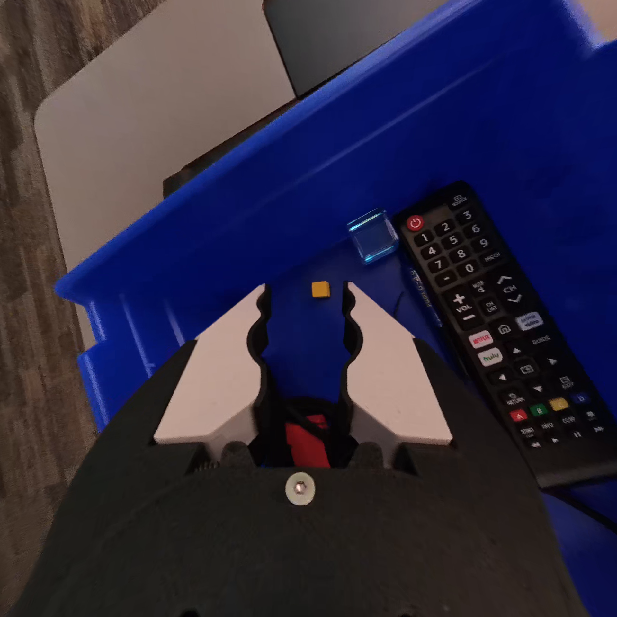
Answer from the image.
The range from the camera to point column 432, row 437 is 62 mm.
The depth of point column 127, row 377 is 121 mm.
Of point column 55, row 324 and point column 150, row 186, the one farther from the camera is point column 55, row 324.
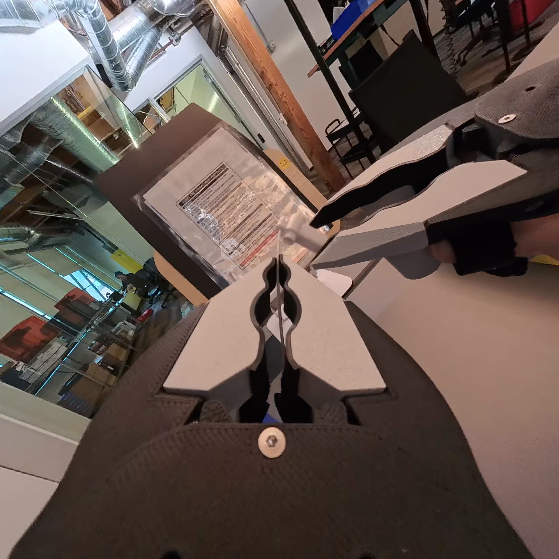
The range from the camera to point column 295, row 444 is 50 mm.
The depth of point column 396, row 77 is 896 mm.
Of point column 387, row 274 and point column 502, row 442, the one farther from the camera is point column 387, row 274.
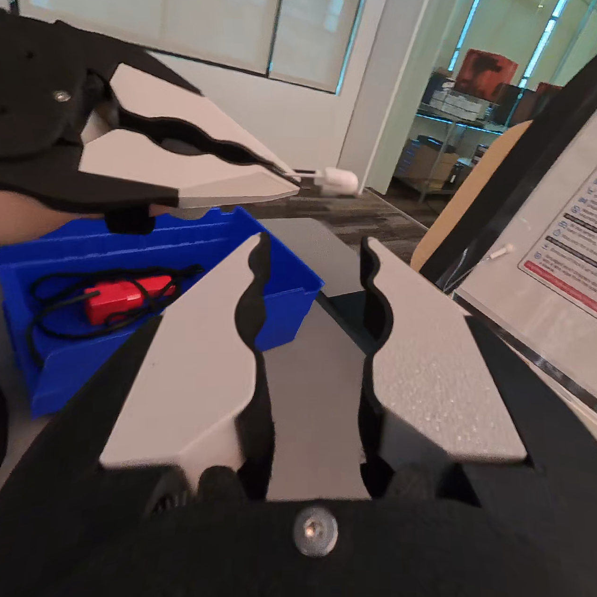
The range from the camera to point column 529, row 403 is 71 mm.
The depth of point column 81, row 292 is 480 mm.
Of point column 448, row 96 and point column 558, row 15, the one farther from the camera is point column 558, row 15.
